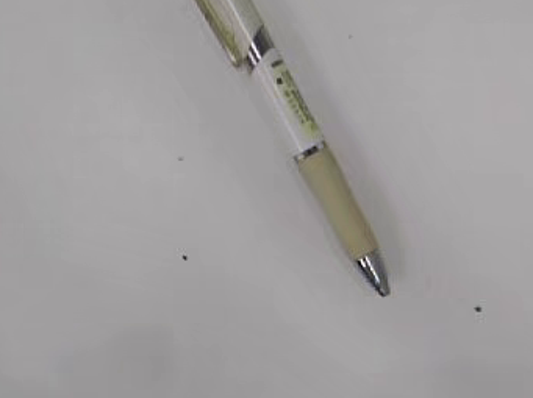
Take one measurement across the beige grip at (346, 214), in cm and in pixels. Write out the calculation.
True size ≈ 3.7 cm
Opposite edges: (312, 154), (368, 253)
Size in pixels = √((368 - 312)² + (253 - 154)²) = 114 px
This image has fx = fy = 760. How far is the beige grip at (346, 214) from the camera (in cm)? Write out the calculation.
Depth = focal length · true size / size in pixels = 760 · 3.7 / 114 = 24.7 cm
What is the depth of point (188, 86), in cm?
25.0
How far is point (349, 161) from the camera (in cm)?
25.5
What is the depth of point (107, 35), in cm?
24.8
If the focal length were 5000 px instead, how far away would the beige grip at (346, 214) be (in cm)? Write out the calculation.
Depth = focal length · true size / size in pixels = 5000 · 3.7 / 114 = 162.3 cm
